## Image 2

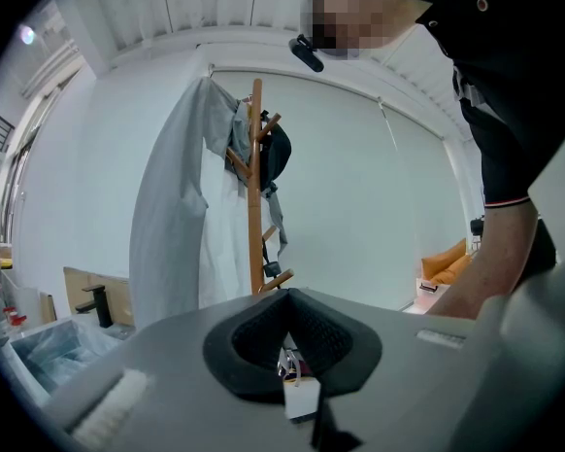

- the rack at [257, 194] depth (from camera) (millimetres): 360
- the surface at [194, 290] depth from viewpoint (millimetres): 106
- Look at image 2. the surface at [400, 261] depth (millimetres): 961
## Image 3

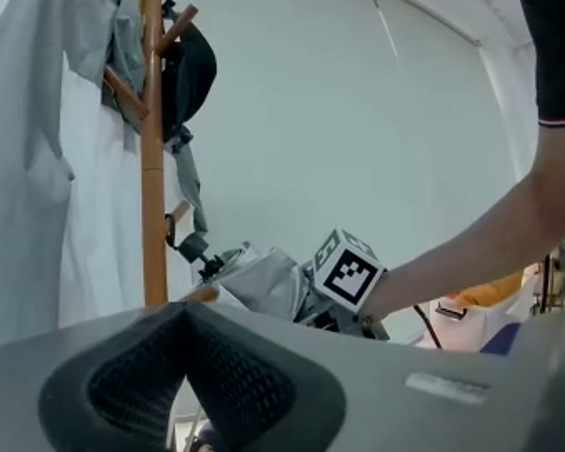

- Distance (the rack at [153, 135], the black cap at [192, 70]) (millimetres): 113
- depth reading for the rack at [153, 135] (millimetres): 299
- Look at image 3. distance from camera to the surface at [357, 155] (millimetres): 1086
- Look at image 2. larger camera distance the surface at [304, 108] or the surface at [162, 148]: surface at [304, 108]
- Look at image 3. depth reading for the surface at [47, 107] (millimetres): 102
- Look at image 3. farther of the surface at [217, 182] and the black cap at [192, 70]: surface at [217, 182]
